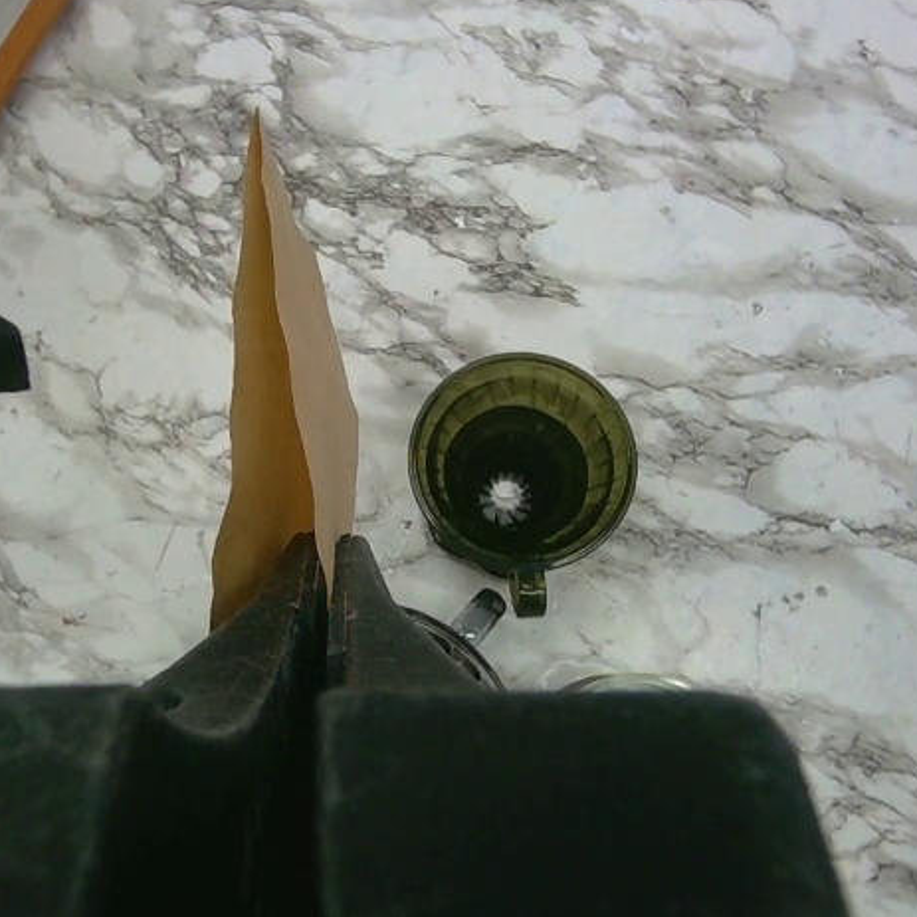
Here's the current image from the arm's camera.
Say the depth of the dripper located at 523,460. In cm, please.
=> It's roughly 43.0 centimetres from the lens.
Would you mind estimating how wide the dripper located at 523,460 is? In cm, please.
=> About 10.6 centimetres across.
